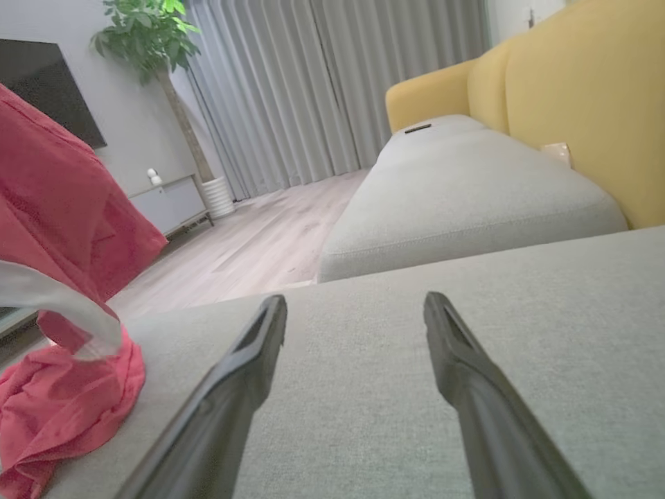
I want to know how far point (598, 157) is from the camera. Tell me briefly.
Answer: Somewhere near 25 in.
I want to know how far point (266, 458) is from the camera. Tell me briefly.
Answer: Somewhere near 8 in.
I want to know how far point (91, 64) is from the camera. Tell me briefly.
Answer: Somewhere near 110 in.
